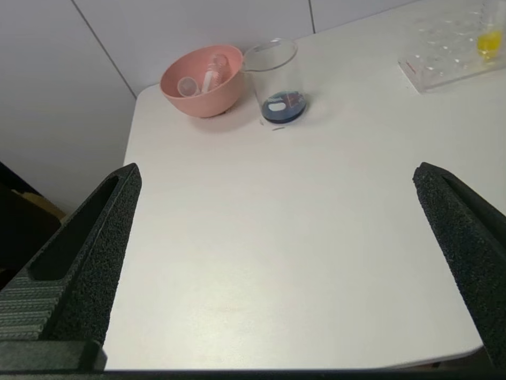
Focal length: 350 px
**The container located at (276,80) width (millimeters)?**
Something like 74 mm.

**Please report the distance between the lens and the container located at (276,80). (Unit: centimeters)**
52.1 cm from the camera.

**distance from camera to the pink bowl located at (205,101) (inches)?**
Close to 21.3 in.

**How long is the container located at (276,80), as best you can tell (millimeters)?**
close to 132 mm

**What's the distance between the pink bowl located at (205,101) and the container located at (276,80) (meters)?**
0.115 m or so.

